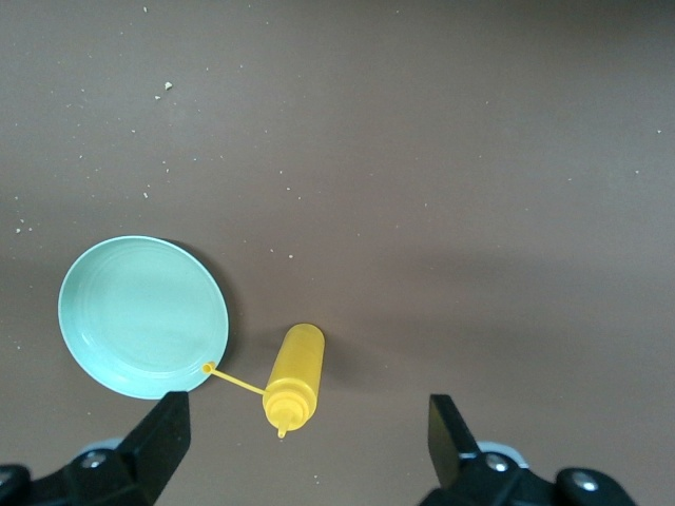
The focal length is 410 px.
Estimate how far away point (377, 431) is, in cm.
51.4
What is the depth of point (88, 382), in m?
0.514
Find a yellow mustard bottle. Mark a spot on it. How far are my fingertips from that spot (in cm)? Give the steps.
Where the fingertips would meet: at (313, 403), depth ≈ 16.4 cm
Yellow mustard bottle: at (291, 390), depth ≈ 35.0 cm
Ahead = object depth - fingertip depth = 35.0 - 16.4 = 18.6 cm
Right of the fingertips ≈ -3.1 cm
Down from the fingertips ≈ 5.7 cm
Distance = √(ahead² + right² + down²) = √(18.6² + (-3.1)² + 5.7²) = 19.7 cm
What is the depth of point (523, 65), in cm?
42.5
